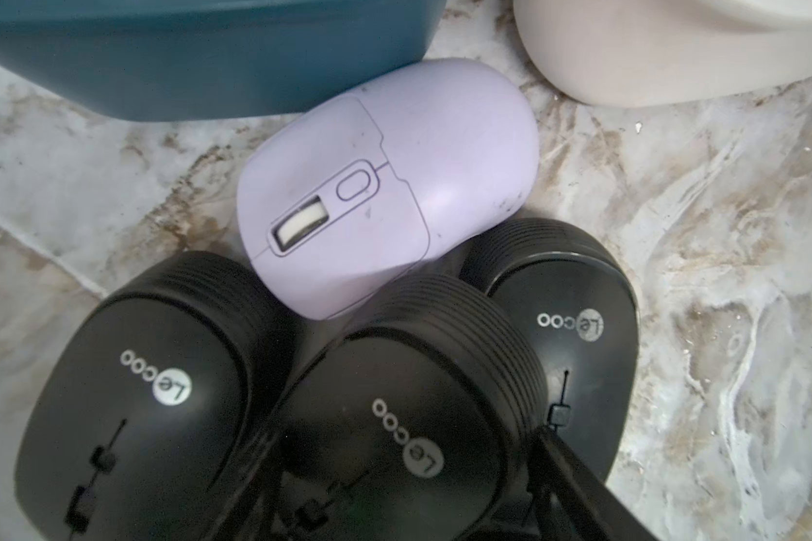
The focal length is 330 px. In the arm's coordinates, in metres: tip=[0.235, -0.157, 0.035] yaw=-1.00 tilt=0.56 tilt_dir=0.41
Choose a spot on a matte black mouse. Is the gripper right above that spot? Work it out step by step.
Matte black mouse: at (169, 374)
Going straight down, the gripper lands at: (399, 446)
Gap right in the image: about -0.062 m
Gap up in the image: about 0.022 m
Image right, in the arm's axes = (cos(yaw), sin(yaw)) = (cos(-1.00), sin(-1.00)) = (0.540, -0.841)
Image up, in the arm's axes = (-sin(yaw), cos(yaw)) = (0.841, 0.540)
Move = gap right * image right + gap up * image up = -0.062 * (0.540, -0.841) + 0.022 * (0.841, 0.540) = (-0.015, 0.064) m
Goal = tip + move = (0.235, -0.157) + (-0.015, 0.064) = (0.220, -0.093) m
Distance to move = sqrt((-0.015)^2 + 0.064^2) = 0.066 m
Lined up (within 0.02 m)? 0.066 >= 0.02, so no
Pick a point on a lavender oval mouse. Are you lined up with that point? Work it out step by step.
Lavender oval mouse: at (402, 168)
Going straight down, the gripper lands at: (399, 446)
Gap right in the image: about 0.001 m
Gap up in the image: about 0.074 m
Image right, in the arm's axes = (cos(yaw), sin(yaw)) = (cos(-1.00), sin(-1.00)) = (0.540, -0.841)
Image up, in the arm's axes = (-sin(yaw), cos(yaw)) = (0.841, 0.540)
Move = gap right * image right + gap up * image up = 0.001 * (0.540, -0.841) + 0.074 * (0.841, 0.540) = (0.063, 0.039) m
Goal = tip + move = (0.235, -0.157) + (0.063, 0.039) = (0.298, -0.118) m
Distance to move = sqrt(0.063^2 + 0.039^2) = 0.074 m
Lined up (within 0.02 m)? 0.074 >= 0.02, so no
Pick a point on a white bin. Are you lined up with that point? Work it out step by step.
White bin: at (642, 32)
Going straight down, the gripper lands at: (399, 446)
Gap right in the image: about 0.063 m
Gap up in the image: about 0.106 m
Image right, in the arm's axes = (cos(yaw), sin(yaw)) = (cos(-1.00), sin(-1.00)) = (0.540, -0.841)
Image up, in the arm's axes = (-sin(yaw), cos(yaw)) = (0.841, 0.540)
Move = gap right * image right + gap up * image up = 0.063 * (0.540, -0.841) + 0.106 * (0.841, 0.540) = (0.123, 0.004) m
Goal = tip + move = (0.235, -0.157) + (0.123, 0.004) = (0.358, -0.153) m
Distance to move = sqrt(0.123^2 + 0.004^2) = 0.123 m
Lined up (within 0.02 m)? 0.123 >= 0.02, so no
